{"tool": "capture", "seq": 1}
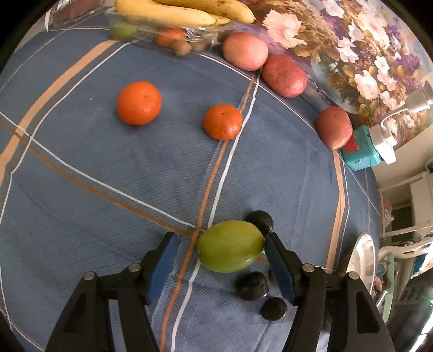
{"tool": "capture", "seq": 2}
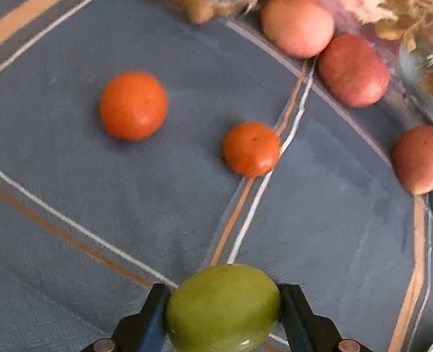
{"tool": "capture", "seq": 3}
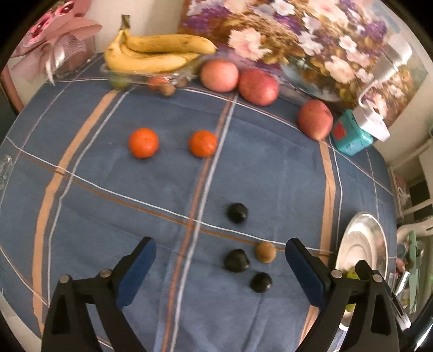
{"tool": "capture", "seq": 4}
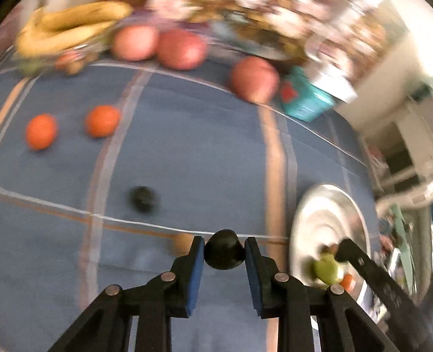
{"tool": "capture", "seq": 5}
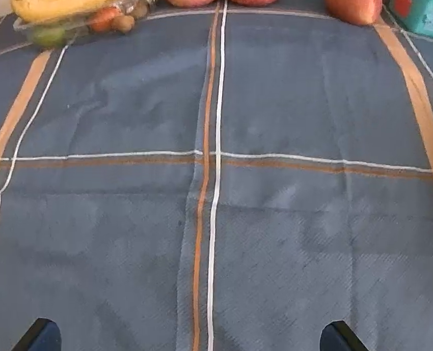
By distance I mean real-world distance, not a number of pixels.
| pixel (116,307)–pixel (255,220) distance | 0.113 metres |
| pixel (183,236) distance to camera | 0.212 metres |
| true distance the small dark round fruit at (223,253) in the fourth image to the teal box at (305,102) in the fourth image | 0.305 metres |
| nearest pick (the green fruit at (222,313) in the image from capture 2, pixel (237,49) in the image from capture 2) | The green fruit at (222,313) in the image from capture 2 |
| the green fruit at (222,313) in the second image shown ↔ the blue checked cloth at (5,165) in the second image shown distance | 0.136 metres |
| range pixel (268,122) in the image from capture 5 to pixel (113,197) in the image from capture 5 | 0.141 metres |
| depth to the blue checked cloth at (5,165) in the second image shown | 0.129 metres |
